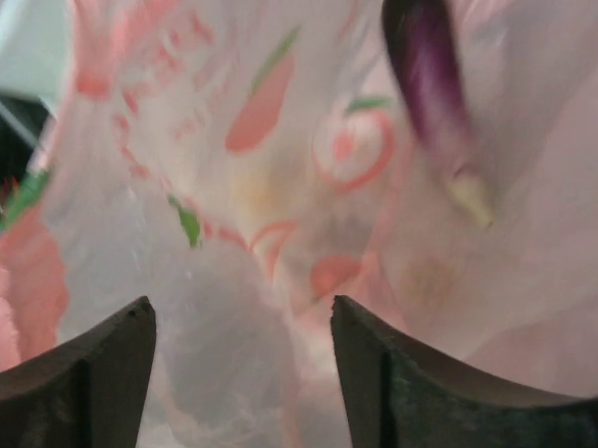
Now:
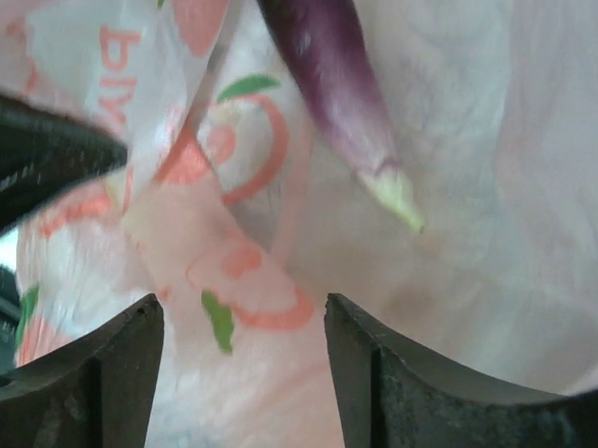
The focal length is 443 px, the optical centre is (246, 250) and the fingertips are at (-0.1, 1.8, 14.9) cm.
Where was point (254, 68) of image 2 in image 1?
[375, 93]
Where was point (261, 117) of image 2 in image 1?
[374, 130]
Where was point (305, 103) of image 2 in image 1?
[411, 122]
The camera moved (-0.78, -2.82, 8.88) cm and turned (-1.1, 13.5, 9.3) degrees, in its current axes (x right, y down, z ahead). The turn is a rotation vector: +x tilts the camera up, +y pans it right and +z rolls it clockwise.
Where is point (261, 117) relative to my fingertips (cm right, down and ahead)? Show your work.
Match in image 1: (374, 130)
Lens distortion: small, but there's too little parallax to triangulate reliably
Depth ≈ 25.4 cm
Right of the camera = (x - centre x) · depth / focal length = (261 - 246) · 25.4 / 443 = 0.9 cm
Down from the camera = (y - centre y) · depth / focal length = (117 - 250) · 25.4 / 443 = -7.6 cm
Offset = (right, down, depth) - fingertips = (0.9, -7.6, 25.4) - (-0.1, 1.8, 14.9) = (1.0, -9.4, 10.5) cm
If I closed now, would that point be between the fingertips? no
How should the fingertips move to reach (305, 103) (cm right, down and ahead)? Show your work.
Match in image 1: (411, 122)
Lens distortion: small
With the camera's turn undone = (411, 122) rotated by (1.1, -13.5, -9.3) degrees = (279, 104)
Parallax in x = 279 - 305 = -26 px
Pixels from centre = 279 - 246 = 33 px
Depth = (focal length · move right - pixels from centre · move ahead) / parallax = (443 · (-0.78) - 33 · 8.88) / (-26) = (-345.54 - 293.04) / (-26) = -638.58 / (-26) = 24.6 cm
Right of the camera = (x - centre x) · depth / focal length = (305 - 246) · 24.6 / 443 = 3.3 cm
Down from the camera = (y - centre y) · depth / focal length = (103 - 250) · 24.6 / 443 = -8.2 cm
Offset = (right, down, depth) - fingertips = (3.3, -8.2, 24.6) - (-0.1, 1.8, 14.9) = (3.4, -10.0, 9.7) cm
If I closed now, would that point be between the fingertips? no
